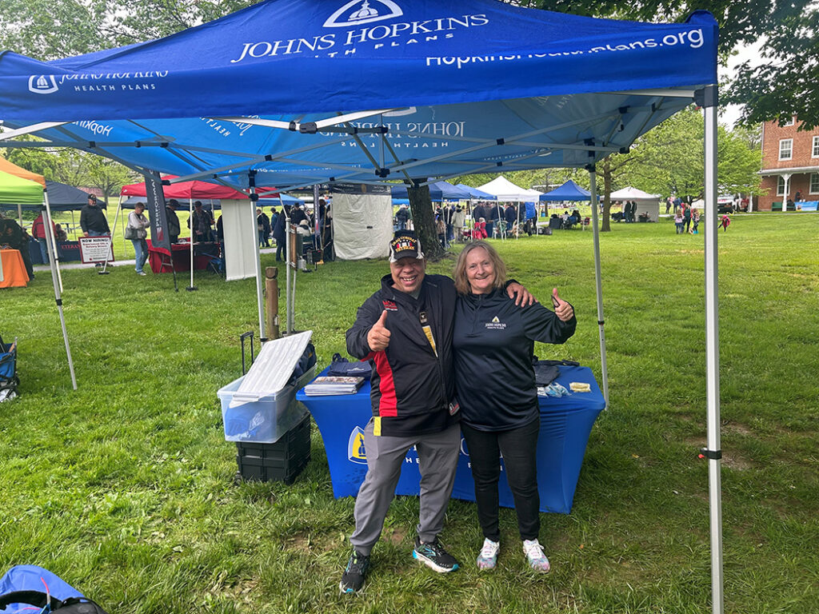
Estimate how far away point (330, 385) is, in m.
3.404
